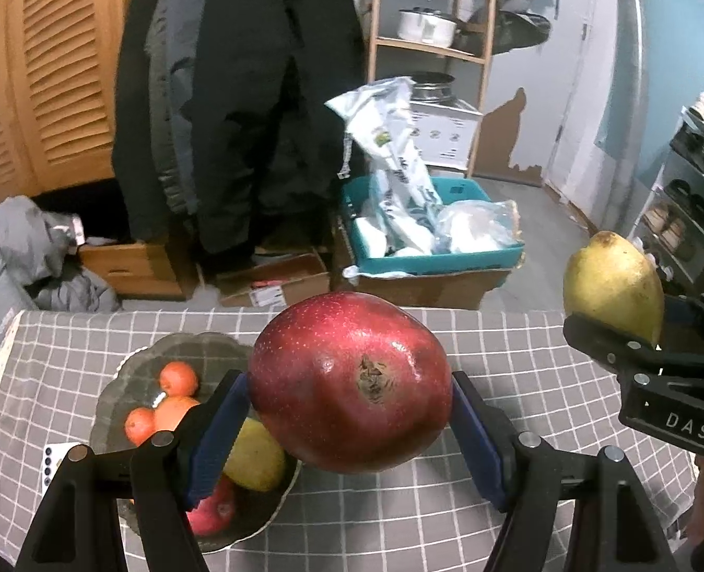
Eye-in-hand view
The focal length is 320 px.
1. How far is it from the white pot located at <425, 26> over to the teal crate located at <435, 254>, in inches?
22.0 in.
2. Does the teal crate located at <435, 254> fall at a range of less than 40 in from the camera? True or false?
True.
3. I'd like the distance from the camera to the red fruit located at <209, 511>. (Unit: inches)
7.9 in.
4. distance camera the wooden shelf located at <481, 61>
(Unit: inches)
23.6 in.
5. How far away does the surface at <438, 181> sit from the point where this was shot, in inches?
29.5 in.
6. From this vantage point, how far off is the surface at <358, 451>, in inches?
3.3 in.
